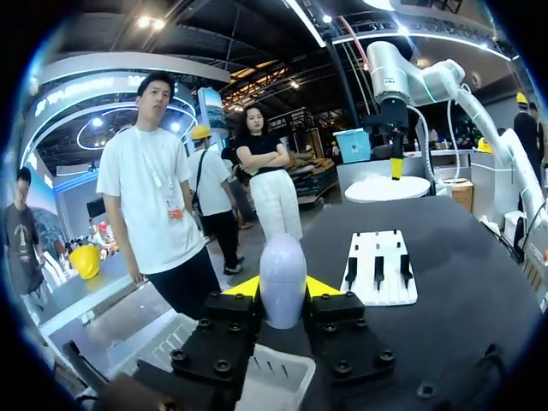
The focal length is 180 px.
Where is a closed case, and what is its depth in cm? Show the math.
Location: (282, 278)
Edges: (259, 281), (306, 281)
Apparent span = 306 − 259 = 47 px
Actual span ≈ 2.4 cm
Depth = focal length × actual span ÷ apparent span = 180 × 2.4 ÷ 47 = 9.2 cm
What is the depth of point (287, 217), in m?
1.388
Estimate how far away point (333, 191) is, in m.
3.824
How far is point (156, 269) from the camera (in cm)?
56.8
